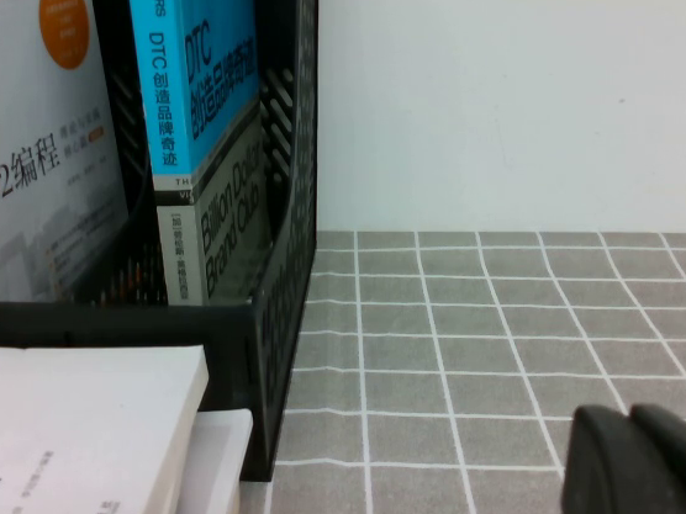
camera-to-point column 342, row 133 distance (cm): 56.9
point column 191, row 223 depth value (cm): 37.3
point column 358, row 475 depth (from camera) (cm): 37.1
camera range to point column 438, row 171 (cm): 58.5
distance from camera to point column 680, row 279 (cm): 55.0
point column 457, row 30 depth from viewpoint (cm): 53.4
